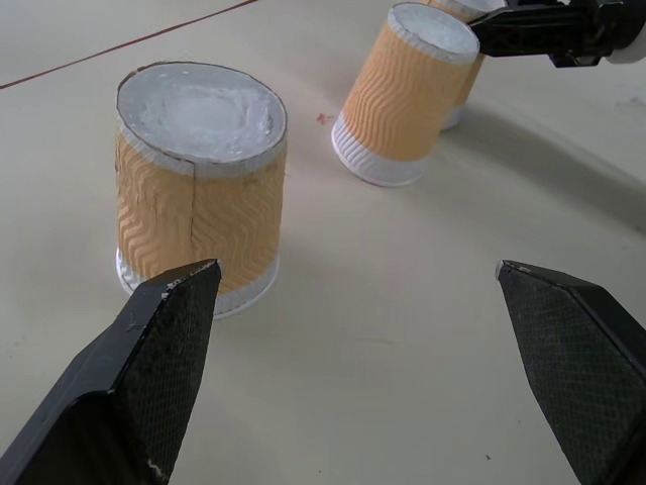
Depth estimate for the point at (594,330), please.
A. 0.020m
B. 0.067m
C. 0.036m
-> B
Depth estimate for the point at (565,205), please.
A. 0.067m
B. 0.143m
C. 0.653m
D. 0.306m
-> D
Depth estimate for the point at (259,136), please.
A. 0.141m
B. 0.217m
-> A
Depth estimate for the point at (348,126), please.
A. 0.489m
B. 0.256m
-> B
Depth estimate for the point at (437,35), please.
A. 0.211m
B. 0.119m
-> A
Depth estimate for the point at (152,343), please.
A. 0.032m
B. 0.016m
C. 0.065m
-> C
